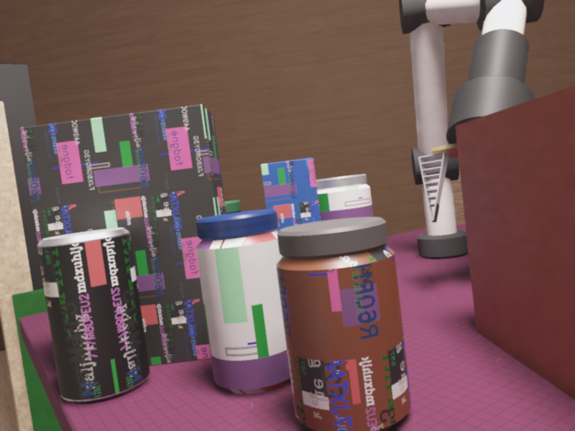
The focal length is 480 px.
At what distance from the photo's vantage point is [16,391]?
1422mm

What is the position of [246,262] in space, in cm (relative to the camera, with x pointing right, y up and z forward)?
(-2.7, -3.1, 32.2)

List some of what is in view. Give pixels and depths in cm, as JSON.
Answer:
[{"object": "jar", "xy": [243, 300], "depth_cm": 32.3}, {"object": "can", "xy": [94, 314], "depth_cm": 34.5}]

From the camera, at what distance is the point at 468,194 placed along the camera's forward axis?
0.38m

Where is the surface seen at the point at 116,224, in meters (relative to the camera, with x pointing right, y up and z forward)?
(-0.145, -0.008, 0.409)

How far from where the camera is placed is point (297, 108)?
2.68 m

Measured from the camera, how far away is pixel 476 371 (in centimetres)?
32.5

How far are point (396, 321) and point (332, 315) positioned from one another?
0.04 metres

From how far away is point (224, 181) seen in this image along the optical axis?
2.75 meters

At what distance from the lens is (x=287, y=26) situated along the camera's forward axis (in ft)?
8.69

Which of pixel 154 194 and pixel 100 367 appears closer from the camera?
pixel 100 367

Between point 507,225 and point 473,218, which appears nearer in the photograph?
point 507,225

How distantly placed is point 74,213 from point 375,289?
277 mm

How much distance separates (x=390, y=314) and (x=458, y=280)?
36.1cm

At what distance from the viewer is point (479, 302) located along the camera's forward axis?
386 mm

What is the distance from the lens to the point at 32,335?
0.58 m

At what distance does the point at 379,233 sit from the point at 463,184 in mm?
162

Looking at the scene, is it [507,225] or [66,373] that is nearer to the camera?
[507,225]
